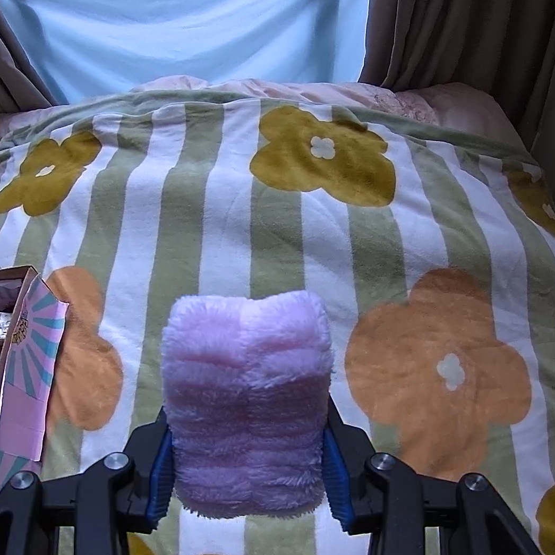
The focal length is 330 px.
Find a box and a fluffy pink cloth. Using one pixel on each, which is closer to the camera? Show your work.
Box: at (14, 434), depth ≈ 28.2 cm
Fluffy pink cloth: at (244, 367), depth ≈ 8.6 cm
Comparison: 8.6 < 28.2
Closer: fluffy pink cloth
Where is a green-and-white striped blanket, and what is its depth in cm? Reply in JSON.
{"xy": [471, 338], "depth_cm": 35.7}
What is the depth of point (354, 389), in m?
0.362
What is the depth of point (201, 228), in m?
0.456
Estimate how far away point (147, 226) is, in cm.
47.1
